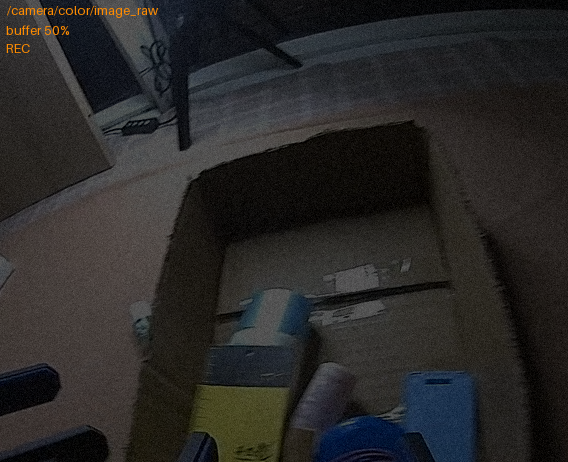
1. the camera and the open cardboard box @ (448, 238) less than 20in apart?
yes
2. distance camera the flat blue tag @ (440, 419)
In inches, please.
7.2in
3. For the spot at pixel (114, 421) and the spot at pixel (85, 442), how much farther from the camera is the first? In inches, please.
5.5in
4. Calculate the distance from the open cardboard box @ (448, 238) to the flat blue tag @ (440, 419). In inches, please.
4.3in
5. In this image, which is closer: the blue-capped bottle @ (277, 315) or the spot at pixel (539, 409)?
the spot at pixel (539, 409)
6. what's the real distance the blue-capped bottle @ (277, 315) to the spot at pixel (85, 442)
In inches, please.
5.3in
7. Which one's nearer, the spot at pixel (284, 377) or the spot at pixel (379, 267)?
the spot at pixel (284, 377)
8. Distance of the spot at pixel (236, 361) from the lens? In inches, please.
8.6in
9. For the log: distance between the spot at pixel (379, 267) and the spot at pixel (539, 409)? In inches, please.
5.2in
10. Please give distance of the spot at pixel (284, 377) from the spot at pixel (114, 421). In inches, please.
5.7in
